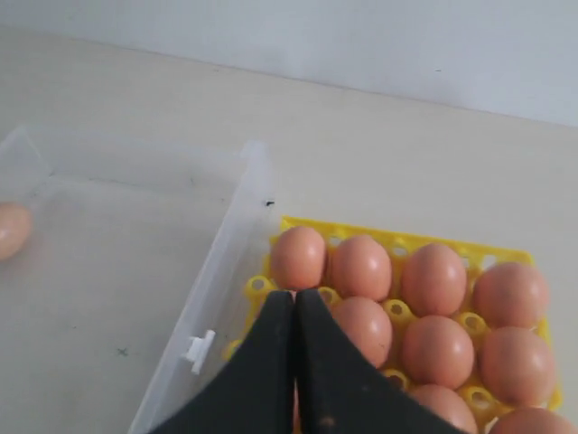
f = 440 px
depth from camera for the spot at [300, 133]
49.2 centimeters

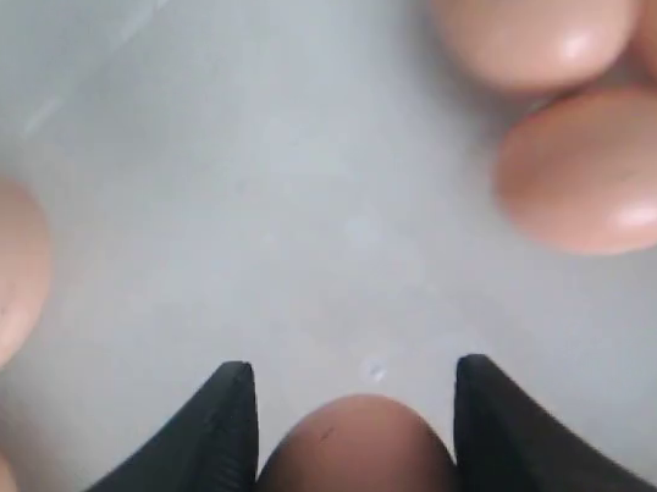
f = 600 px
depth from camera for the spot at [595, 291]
19.8 centimeters

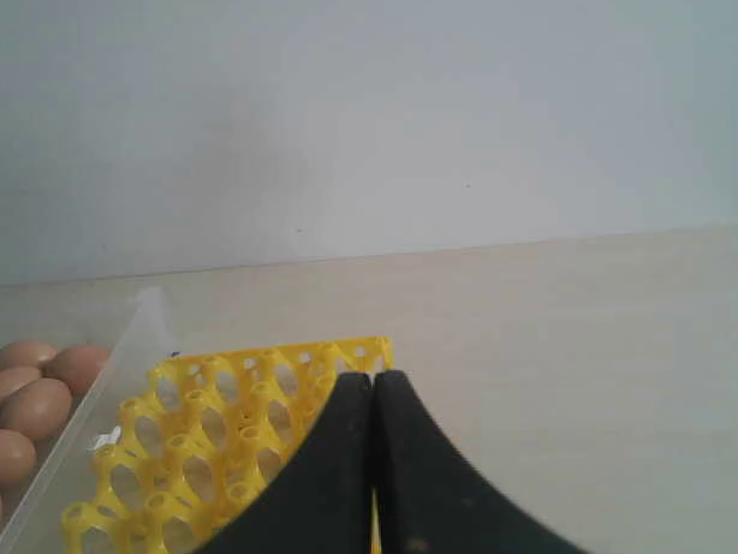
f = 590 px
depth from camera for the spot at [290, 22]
59.8 centimeters

